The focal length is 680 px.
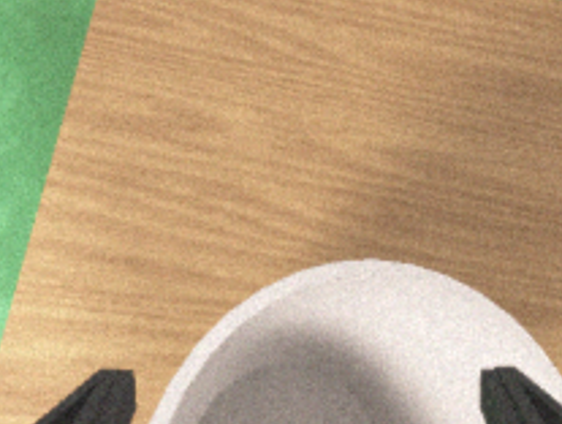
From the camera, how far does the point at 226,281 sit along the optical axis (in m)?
0.225

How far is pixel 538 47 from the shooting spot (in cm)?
27.3

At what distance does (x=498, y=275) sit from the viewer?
0.805 feet

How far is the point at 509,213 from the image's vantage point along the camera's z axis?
0.252m
